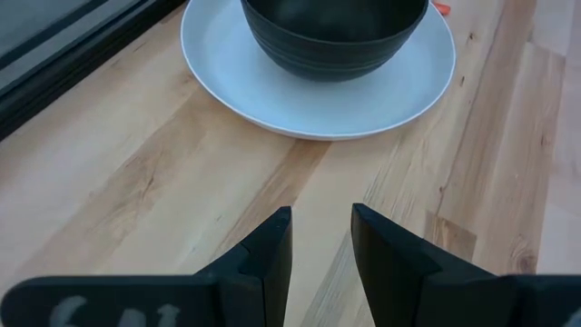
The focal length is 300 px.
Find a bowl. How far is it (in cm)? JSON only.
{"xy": [354, 28], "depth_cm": 28.7}
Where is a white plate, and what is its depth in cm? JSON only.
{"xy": [329, 112], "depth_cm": 25.4}
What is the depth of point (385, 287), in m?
0.08
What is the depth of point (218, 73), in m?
0.26
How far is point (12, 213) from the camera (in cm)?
19.9
